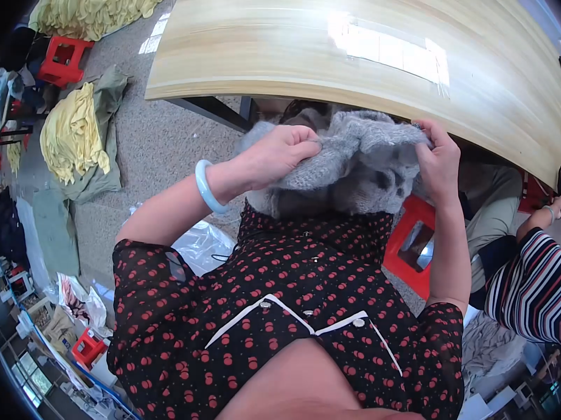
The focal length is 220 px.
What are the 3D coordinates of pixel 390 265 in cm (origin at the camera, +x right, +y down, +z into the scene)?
(52.9, 27.1, 92.4)

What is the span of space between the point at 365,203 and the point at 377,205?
3.21 inches

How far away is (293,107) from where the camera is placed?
473 mm

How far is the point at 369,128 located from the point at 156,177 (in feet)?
3.878

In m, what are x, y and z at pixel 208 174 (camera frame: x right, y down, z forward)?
(-0.080, -0.039, 0.228)

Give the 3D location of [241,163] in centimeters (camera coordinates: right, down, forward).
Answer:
(-4.2, -4.9, 22.3)

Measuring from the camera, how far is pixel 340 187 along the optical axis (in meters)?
0.371

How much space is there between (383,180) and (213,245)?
0.960 meters

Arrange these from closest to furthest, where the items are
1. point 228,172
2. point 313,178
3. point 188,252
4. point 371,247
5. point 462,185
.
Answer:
1. point 228,172
2. point 313,178
3. point 371,247
4. point 462,185
5. point 188,252

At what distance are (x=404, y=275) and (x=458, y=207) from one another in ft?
2.588

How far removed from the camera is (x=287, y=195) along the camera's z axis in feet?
1.262

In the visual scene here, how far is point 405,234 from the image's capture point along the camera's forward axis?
90.5 cm

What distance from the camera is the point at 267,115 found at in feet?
3.251

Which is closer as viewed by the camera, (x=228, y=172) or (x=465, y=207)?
(x=228, y=172)

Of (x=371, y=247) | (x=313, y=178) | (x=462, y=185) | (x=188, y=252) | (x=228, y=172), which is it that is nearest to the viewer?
(x=228, y=172)

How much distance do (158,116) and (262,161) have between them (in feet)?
3.753

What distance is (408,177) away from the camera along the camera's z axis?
382 millimetres

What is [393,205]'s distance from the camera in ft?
1.415

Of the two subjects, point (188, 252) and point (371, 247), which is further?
point (188, 252)

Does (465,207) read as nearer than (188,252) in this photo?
Yes

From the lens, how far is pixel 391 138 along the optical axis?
0.776 ft

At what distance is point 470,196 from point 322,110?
0.814 meters

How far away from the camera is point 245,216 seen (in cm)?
51.0
